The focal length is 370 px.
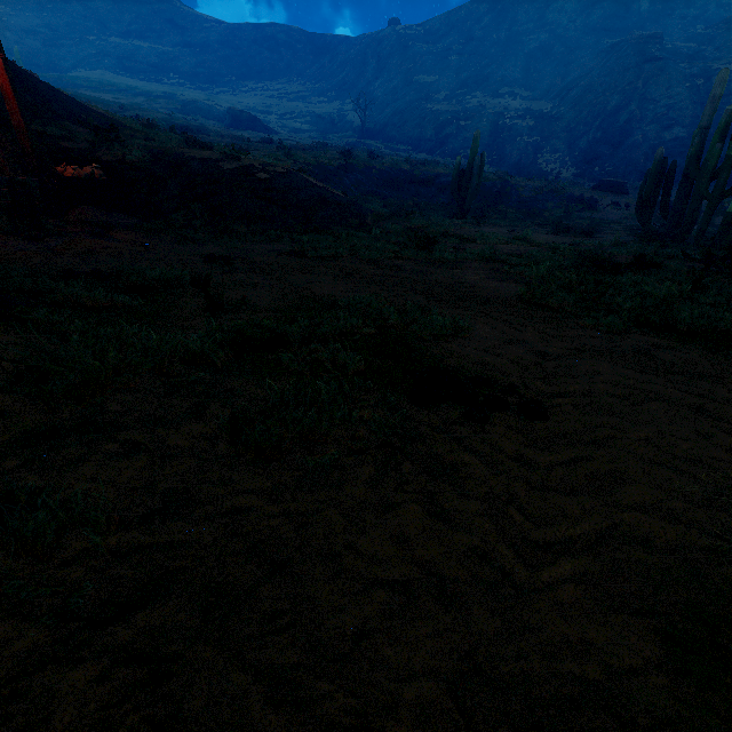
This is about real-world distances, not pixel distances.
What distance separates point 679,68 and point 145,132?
57.6m

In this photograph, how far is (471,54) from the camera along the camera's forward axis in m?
65.2

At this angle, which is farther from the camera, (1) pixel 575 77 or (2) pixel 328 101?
(2) pixel 328 101

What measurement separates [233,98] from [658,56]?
66443mm

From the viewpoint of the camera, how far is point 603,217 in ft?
80.0

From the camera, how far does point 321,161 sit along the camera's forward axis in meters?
23.5

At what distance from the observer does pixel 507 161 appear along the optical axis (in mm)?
43062

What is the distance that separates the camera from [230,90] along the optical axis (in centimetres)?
7962

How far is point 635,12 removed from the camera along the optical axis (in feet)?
186

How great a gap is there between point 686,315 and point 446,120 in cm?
5700

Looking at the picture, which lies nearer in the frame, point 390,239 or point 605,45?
point 390,239

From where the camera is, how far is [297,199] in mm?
12312

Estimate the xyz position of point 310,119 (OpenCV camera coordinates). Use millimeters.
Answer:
(-9354, -41564, 61719)

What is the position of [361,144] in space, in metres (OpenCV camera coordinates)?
(-0.48, -26.32, 43.53)

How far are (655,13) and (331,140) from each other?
53.1 m

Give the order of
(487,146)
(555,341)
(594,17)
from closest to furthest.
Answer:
1. (555,341)
2. (487,146)
3. (594,17)

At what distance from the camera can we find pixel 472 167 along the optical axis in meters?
18.9

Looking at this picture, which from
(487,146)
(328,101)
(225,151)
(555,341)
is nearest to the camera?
(555,341)

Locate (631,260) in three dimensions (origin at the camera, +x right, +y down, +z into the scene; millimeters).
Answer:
(5759, -2291, 7926)

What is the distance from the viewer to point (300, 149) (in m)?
27.8

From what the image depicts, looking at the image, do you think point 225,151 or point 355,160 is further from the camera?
point 355,160

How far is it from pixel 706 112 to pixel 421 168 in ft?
56.6

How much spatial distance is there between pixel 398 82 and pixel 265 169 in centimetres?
6697
